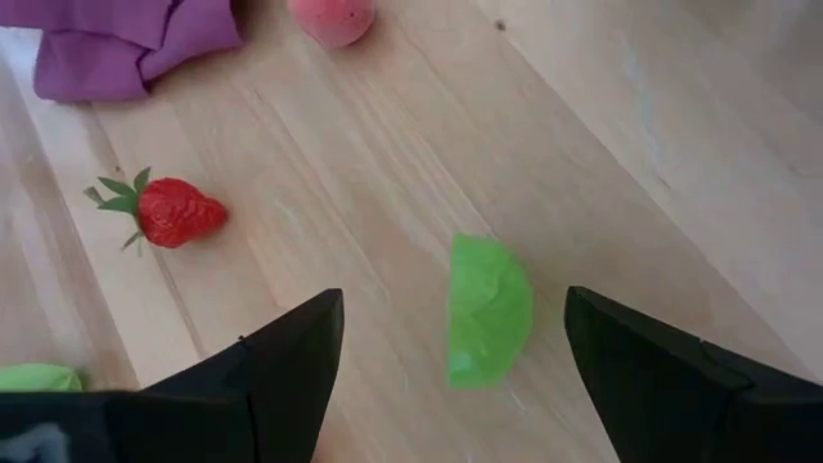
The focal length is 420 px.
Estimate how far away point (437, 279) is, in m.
0.158
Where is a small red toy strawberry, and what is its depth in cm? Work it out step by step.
Location: (175, 214)
Opposite edges: (155, 180), (155, 243)
Span in the image = 243 − 180 = 63 px
Actual span ≈ 2.8 cm
Depth = focal length × actual span / span in the image = 420 × 2.8 / 63 = 18.7 cm
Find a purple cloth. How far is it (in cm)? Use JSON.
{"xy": [98, 63], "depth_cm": 21.6}
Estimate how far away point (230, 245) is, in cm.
19.4
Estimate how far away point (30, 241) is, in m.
0.249
